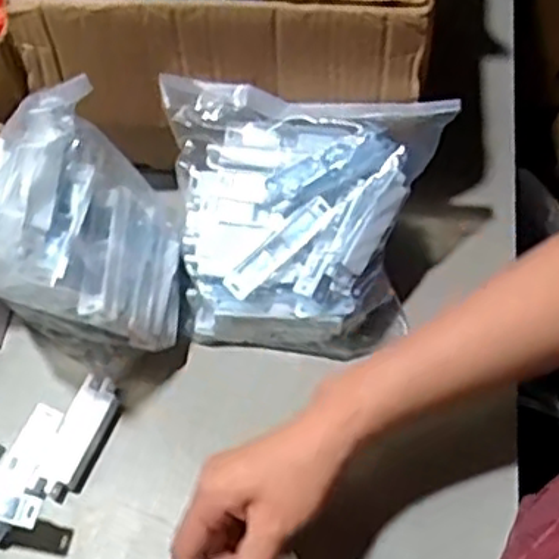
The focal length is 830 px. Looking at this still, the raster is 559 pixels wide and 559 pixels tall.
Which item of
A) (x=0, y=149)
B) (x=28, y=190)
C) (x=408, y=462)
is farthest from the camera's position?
(x=408, y=462)

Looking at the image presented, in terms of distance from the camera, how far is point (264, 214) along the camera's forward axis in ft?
2.017

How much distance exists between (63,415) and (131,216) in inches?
6.11

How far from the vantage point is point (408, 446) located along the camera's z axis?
64.3 cm

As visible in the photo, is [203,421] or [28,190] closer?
[28,190]

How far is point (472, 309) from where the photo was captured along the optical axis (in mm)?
499

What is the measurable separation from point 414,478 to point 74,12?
424 mm

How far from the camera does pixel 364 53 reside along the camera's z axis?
1.890 ft

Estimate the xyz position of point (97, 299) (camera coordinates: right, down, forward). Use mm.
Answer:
(-123, 13, 557)

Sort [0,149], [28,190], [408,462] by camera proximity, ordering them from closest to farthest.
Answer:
1. [28,190]
2. [0,149]
3. [408,462]

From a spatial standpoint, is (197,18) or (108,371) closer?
(197,18)

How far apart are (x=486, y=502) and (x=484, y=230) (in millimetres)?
231

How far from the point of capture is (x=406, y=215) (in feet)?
2.261

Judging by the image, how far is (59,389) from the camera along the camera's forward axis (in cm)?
63.1

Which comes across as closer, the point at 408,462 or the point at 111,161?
the point at 111,161

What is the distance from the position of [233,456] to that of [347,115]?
0.264 metres

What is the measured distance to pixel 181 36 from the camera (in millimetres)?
576

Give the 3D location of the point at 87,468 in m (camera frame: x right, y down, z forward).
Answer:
(-0.139, 0.137, 0.595)

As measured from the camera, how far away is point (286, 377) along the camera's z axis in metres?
0.625

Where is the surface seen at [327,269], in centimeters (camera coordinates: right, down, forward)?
(3.4, -0.7, 58.9)

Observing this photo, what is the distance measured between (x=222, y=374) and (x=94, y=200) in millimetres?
160

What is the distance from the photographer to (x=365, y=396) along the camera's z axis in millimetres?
497

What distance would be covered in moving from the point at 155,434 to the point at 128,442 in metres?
0.020
